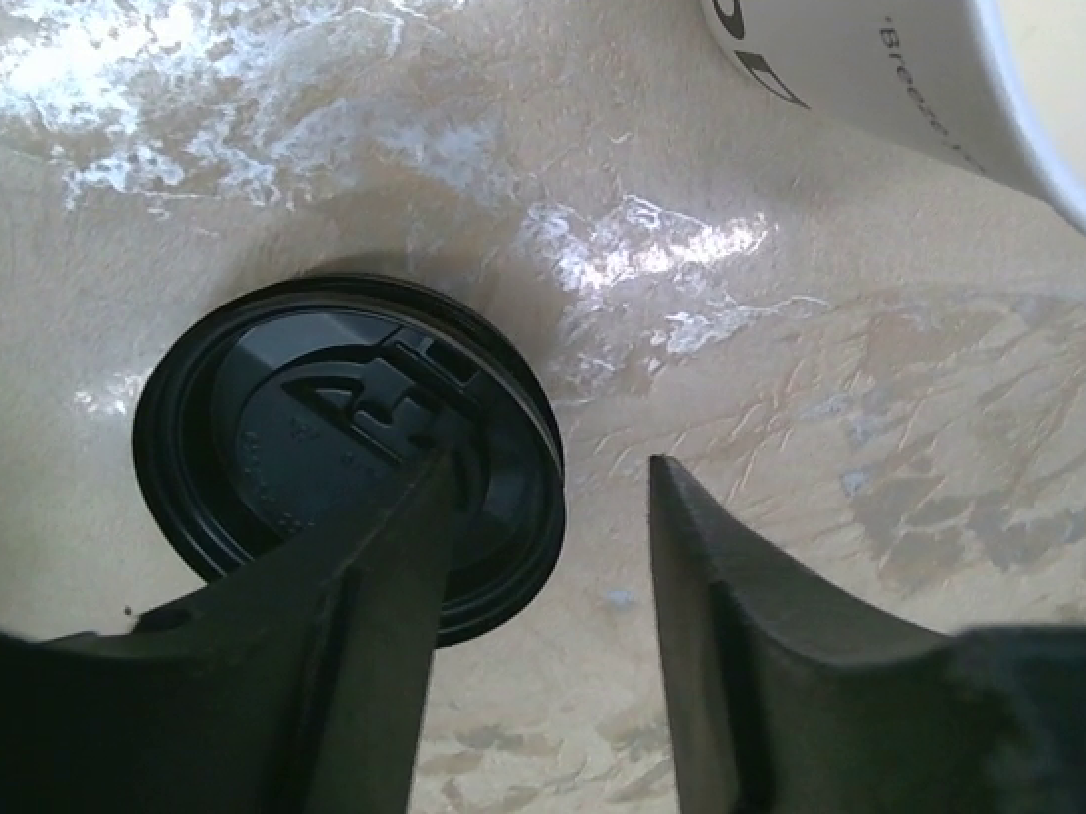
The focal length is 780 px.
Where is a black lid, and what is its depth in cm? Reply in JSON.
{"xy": [315, 385], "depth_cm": 16.9}
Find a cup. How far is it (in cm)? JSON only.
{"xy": [1077, 86], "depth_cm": 7.4}
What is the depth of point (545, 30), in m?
0.17
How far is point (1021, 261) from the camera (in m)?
0.21
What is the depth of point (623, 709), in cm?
23.7
